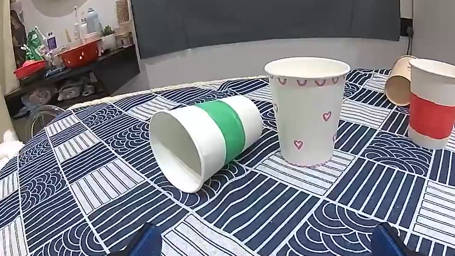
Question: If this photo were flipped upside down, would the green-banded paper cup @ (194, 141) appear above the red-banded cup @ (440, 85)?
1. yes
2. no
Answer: 1.

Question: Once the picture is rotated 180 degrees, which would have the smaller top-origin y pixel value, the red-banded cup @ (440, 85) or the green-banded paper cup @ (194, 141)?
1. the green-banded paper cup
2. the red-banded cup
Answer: 1.

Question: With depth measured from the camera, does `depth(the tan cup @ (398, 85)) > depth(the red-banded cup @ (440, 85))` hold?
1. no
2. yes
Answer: 2.

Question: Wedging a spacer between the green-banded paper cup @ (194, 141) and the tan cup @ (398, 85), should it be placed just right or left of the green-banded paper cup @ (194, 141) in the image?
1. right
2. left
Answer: 1.

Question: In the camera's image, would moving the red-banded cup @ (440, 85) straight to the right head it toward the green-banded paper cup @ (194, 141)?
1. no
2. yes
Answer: 1.

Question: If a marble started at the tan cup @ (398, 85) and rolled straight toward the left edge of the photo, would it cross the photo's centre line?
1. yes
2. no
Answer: 1.

